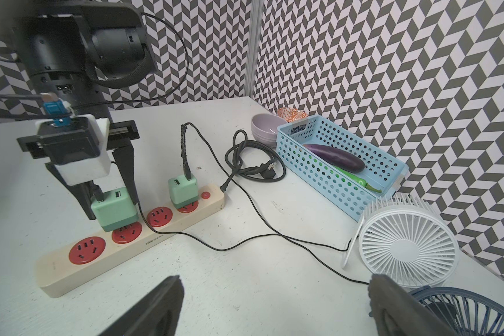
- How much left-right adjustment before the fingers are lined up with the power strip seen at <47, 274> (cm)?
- 26.5 centimetres left
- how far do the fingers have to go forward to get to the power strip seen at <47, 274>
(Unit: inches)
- approx. 3.6 inches
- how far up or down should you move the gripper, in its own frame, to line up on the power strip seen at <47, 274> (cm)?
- 12.1 centimetres down
